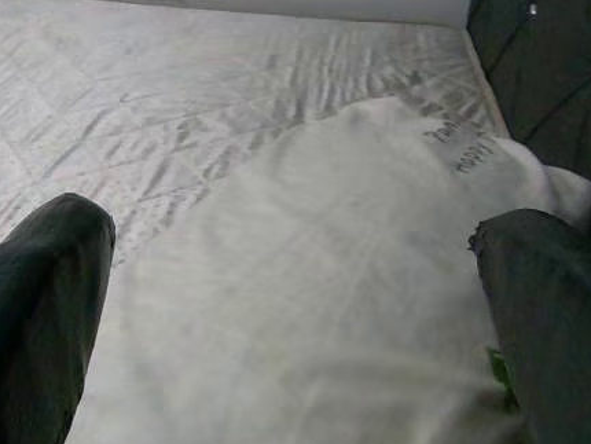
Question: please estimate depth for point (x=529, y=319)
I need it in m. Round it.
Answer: approx. 0.09 meters

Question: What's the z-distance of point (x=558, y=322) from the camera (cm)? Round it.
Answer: approx. 8 centimeters

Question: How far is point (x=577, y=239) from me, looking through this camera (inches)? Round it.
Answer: approx. 3 inches

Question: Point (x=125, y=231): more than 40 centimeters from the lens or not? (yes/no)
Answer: yes

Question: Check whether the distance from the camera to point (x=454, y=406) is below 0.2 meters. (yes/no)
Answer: no

